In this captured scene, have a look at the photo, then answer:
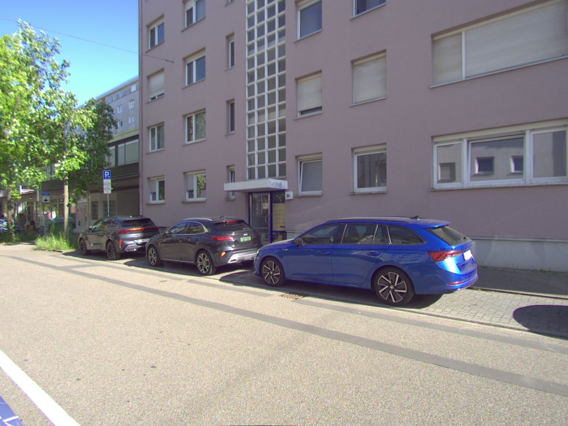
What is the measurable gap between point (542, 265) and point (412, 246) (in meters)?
4.57

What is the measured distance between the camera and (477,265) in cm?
643

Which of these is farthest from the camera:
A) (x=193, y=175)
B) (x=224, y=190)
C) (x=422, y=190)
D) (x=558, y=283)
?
(x=193, y=175)

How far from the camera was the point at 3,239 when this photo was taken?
2077 cm

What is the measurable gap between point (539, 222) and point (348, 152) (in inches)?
207

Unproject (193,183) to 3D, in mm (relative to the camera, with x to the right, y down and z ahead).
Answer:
(-4369, -1386, 16832)

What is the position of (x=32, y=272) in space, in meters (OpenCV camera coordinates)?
(-7.35, 1.68, 9.94)

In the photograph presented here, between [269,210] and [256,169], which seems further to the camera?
[269,210]

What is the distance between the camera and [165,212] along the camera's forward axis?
18.0 meters

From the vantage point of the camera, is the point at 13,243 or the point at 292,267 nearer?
the point at 292,267

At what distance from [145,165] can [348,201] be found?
12.7 meters

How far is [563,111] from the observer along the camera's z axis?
8246mm

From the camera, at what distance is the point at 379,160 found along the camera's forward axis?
14321 mm

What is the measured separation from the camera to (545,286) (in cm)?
706

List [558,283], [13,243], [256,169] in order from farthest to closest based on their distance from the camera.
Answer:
[13,243], [256,169], [558,283]

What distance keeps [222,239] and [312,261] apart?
2904 millimetres

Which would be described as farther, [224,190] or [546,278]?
[224,190]

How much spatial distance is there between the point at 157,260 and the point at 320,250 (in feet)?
19.7

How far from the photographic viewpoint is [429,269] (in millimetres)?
5782

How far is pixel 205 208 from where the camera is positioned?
15984 mm

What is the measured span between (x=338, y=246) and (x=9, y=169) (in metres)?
21.8

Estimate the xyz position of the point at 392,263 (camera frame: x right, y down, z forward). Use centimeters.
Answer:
(180, 83, 606)

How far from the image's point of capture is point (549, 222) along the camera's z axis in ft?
27.6
